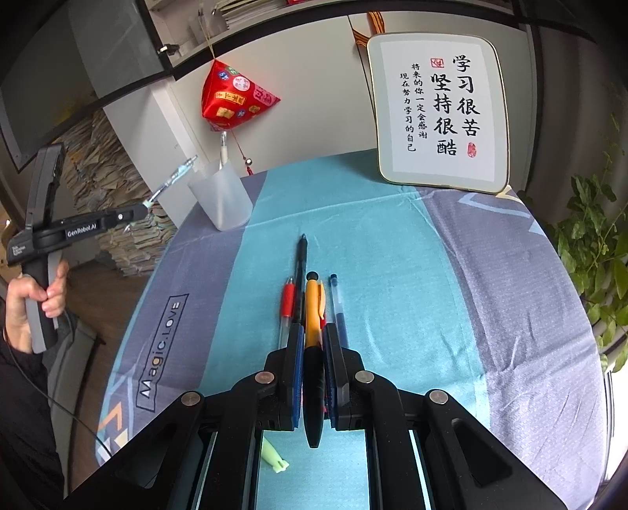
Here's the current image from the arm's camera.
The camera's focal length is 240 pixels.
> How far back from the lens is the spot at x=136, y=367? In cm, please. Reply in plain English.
The distance from the camera to the spot at x=136, y=367 is 23.1 centimetres.
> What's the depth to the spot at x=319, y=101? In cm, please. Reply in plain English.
The range from the camera to the spot at x=319, y=101 is 51.4 centimetres.
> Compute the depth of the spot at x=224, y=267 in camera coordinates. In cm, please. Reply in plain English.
The range from the camera to the spot at x=224, y=267 is 30.4 centimetres.
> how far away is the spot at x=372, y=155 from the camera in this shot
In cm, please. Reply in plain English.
The spot at x=372, y=155 appears at a camera distance of 39.8 centimetres.
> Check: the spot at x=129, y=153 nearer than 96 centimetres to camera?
yes
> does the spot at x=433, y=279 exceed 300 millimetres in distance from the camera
no
